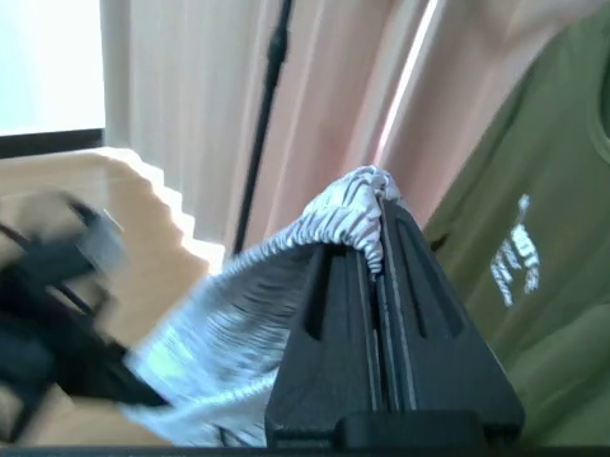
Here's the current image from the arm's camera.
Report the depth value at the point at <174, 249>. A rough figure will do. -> 1.39 meters.
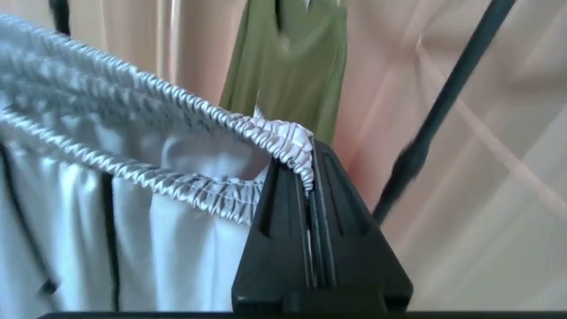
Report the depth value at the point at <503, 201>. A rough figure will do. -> 0.57 meters.
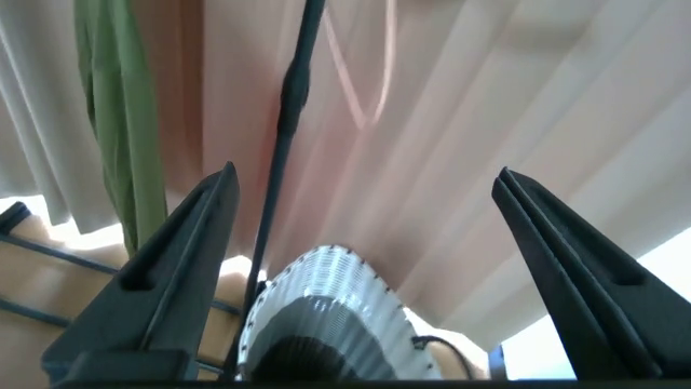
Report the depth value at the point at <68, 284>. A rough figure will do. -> 0.90 meters.
